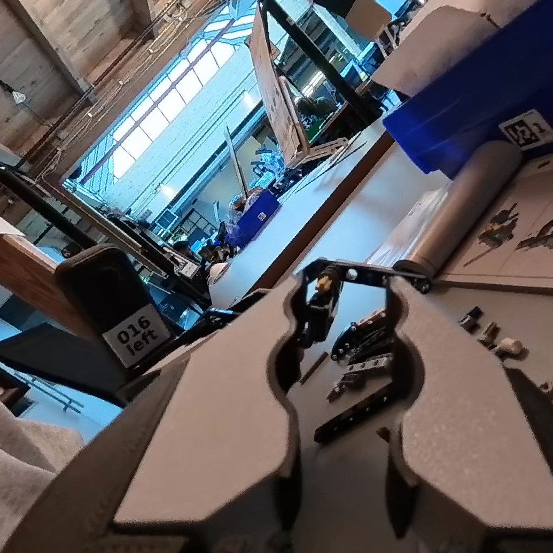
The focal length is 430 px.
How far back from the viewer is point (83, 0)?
5.166 metres

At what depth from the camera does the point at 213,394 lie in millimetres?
87

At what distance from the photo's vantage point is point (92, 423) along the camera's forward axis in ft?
15.181

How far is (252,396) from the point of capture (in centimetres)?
8.5

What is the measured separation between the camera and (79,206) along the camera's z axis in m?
2.430

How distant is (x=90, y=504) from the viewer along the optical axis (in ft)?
0.223

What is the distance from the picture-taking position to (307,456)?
0.305m

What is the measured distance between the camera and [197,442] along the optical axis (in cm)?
7.6
